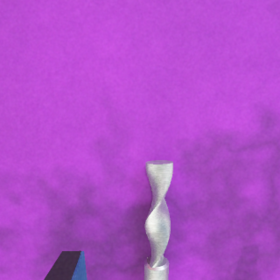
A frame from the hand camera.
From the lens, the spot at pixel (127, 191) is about 13 cm away.
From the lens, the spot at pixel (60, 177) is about 13 cm away.
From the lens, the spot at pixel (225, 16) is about 11 cm away.
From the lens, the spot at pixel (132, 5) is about 11 cm away.
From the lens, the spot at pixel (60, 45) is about 11 cm away.
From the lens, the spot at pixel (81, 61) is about 12 cm away.
